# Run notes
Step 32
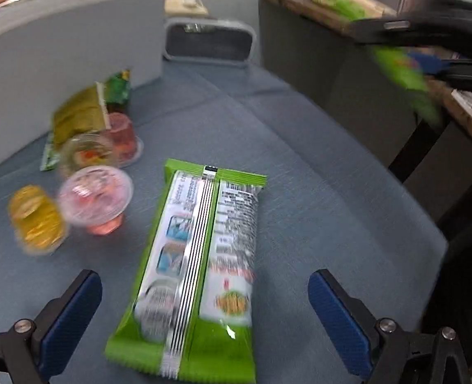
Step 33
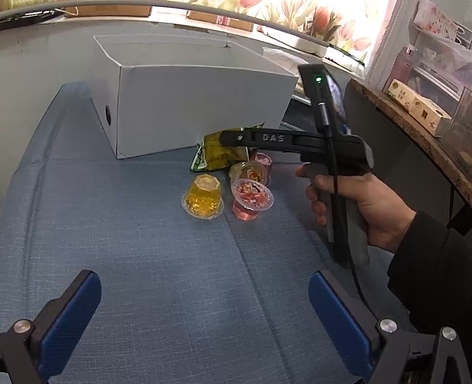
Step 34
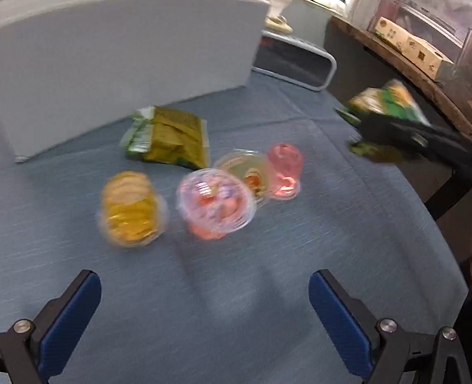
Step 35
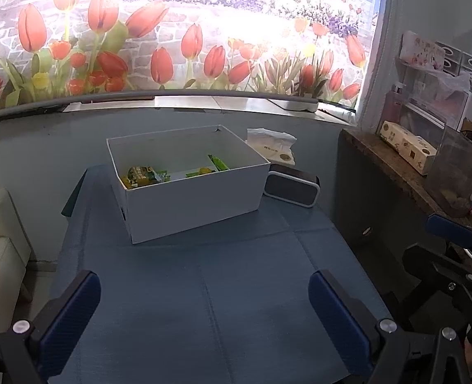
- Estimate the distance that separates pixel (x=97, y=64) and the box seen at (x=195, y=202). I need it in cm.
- About 44.2 cm
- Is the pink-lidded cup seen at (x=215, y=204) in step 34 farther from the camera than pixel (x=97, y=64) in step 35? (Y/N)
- N
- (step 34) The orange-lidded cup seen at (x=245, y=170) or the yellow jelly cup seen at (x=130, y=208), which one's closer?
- The yellow jelly cup
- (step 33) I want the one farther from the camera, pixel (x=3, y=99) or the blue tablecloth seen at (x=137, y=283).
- Pixel (x=3, y=99)
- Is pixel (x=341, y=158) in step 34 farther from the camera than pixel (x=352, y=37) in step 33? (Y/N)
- N
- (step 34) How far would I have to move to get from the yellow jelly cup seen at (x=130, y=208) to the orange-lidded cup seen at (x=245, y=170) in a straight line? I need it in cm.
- About 8.1 cm
